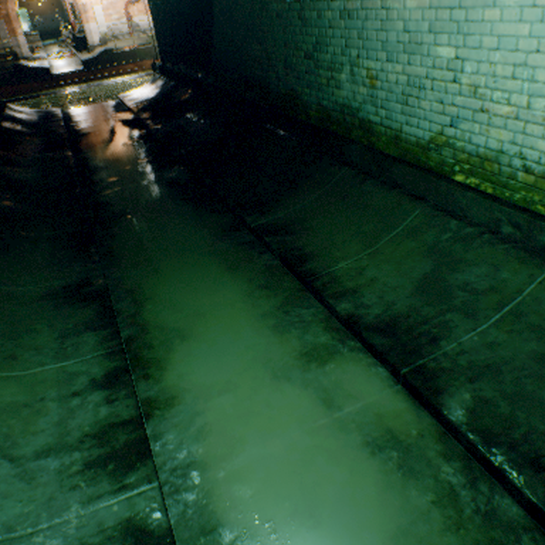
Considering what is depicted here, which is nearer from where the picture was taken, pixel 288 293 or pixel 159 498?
pixel 159 498

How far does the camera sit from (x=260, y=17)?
6.32 meters

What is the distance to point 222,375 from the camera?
339 cm

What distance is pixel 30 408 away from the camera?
3.03 m

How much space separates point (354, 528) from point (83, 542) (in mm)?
1366

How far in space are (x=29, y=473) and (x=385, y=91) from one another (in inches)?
171

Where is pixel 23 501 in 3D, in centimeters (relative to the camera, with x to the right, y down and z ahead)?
(-135, 123, 248)

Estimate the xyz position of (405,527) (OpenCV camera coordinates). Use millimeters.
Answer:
(657, 1268, 2437)

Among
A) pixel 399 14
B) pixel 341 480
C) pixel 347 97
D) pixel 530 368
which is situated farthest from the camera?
pixel 347 97

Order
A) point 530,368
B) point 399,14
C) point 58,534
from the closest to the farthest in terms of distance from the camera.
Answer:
point 58,534
point 530,368
point 399,14

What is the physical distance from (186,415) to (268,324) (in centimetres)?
104

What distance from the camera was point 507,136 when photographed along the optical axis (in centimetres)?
347

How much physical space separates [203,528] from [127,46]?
26.6 meters

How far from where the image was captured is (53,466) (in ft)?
8.77

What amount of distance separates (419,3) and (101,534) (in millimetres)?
4369

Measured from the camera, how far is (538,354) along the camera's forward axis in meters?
3.01

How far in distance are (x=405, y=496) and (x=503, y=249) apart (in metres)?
2.01

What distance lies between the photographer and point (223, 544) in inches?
95.7

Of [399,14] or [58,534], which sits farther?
[399,14]

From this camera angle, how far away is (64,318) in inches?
153

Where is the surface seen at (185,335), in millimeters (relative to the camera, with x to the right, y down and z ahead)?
(-737, 513, 3793)

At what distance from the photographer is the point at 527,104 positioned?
323cm

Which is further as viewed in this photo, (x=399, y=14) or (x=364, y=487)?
(x=399, y=14)
